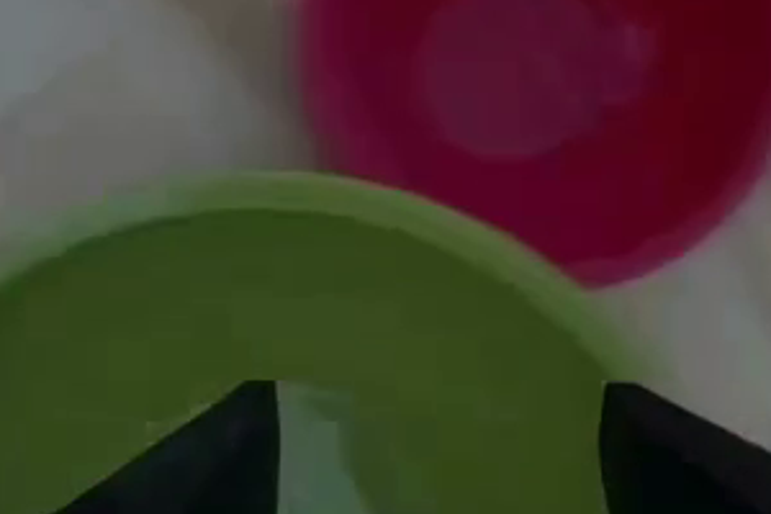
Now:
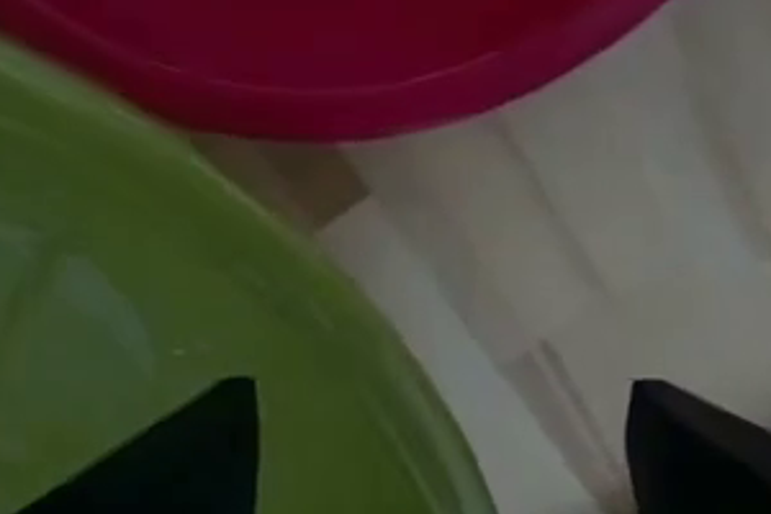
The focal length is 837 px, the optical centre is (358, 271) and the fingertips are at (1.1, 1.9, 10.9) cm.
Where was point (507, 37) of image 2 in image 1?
[673, 220]
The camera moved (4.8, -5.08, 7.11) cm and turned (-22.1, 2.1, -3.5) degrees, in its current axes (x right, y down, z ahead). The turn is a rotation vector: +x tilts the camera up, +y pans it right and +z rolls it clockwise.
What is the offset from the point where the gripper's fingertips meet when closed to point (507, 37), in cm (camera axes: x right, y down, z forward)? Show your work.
Same point in image 1: (673, 220)
Lens distortion: small
Without the rotation = (673, 220) rotated by (22.1, -2.1, 3.5) degrees = (681, -105)
Parallax in x = 681 - 507 = 174 px
Pixels from centre = 681 - 358 = 323 px
Depth = (focal length * move right - pixels from centre * move ahead) / parallax = (837 * 4.8 - 323 * 7.11) / 174 = (4017.6 - 2296.53) / 174 = 1721.07 / 174 = 9.9 cm
Right of the camera = (x - centre x) * depth / focal length = (507 - 358) * 9.9 / 837 = 1.8 cm
Down from the camera = (y - centre y) * depth / focal length = (37 - 271) * 9.9 / 837 = -2.8 cm
Offset = (right, down, depth) - fingertips = (1.8, -2.8, 9.9) - (1.1, 1.9, 10.9) = (0.7, -4.7, -1.0) cm
Between the fingers? no
